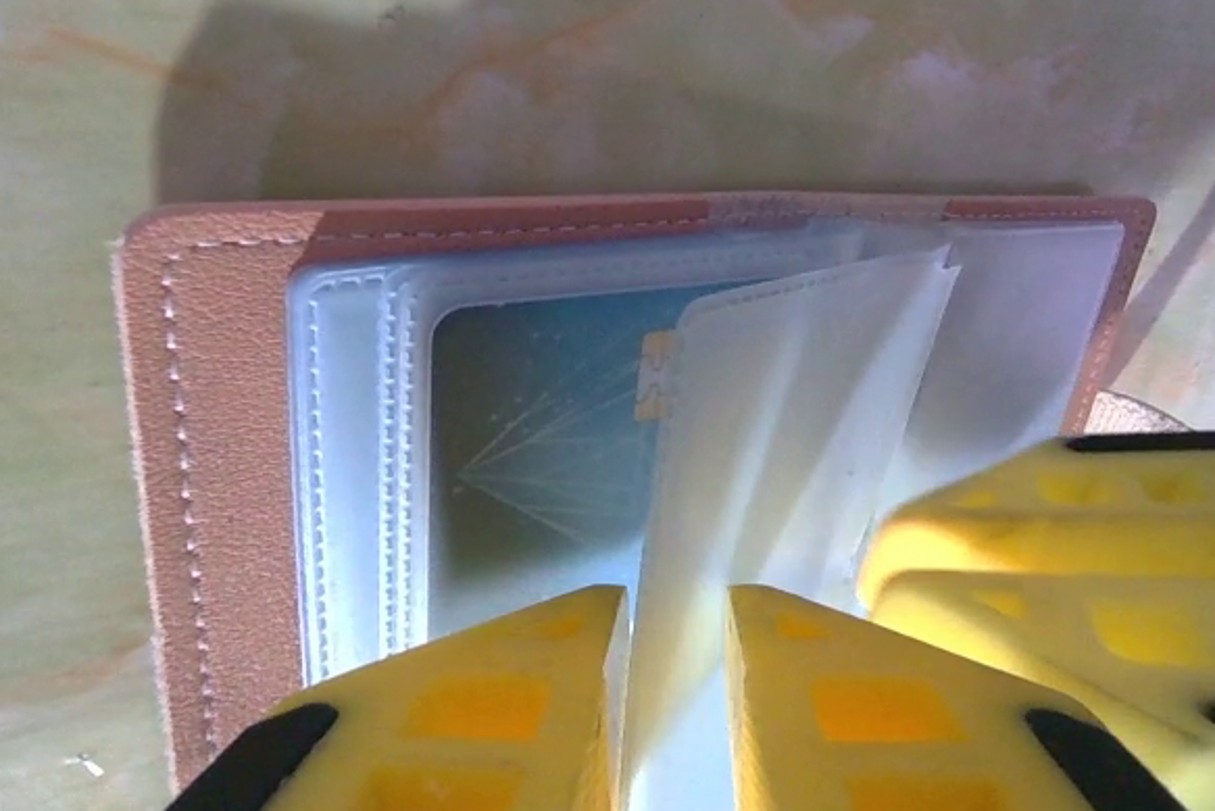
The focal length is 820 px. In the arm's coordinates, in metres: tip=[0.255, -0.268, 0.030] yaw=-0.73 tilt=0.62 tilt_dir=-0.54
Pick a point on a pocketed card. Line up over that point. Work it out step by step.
Pocketed card: at (547, 424)
Where the gripper would land: (638, 537)
Error right in the image ≈ -0.010 m
Error up in the image ≈ 0.019 m
Image right, in the arm's axes = (cos(yaw), sin(yaw)) = (cos(-0.73), sin(-0.73)) = (0.745, -0.667)
Image up, in the arm's axes = (-sin(yaw), cos(yaw)) = (0.667, 0.745)
Move = error right × image right + error up × image up = -0.010 × (0.745, -0.667) + 0.019 × (0.667, 0.745) = (0.005, 0.021) m
Goal = tip + move = (0.255, -0.268) + (0.005, 0.021) = (0.260, -0.247) m
Distance to move = √(0.005² + 0.021²) = 0.022 m
Lined up already (within 0.02 m)? 0.022 ≥ 0.02, so no
